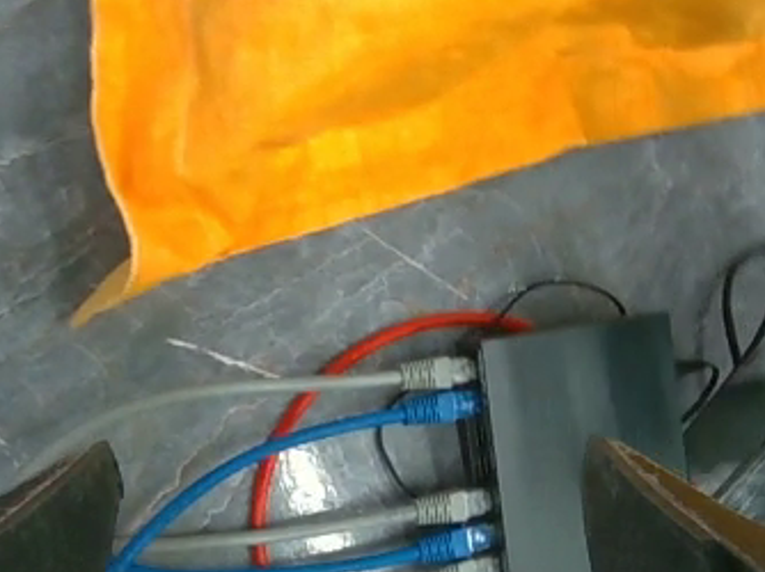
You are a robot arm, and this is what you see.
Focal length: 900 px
Distance from the fingertips to the blue-cabled plug at (459, 403): 9.5 inches.
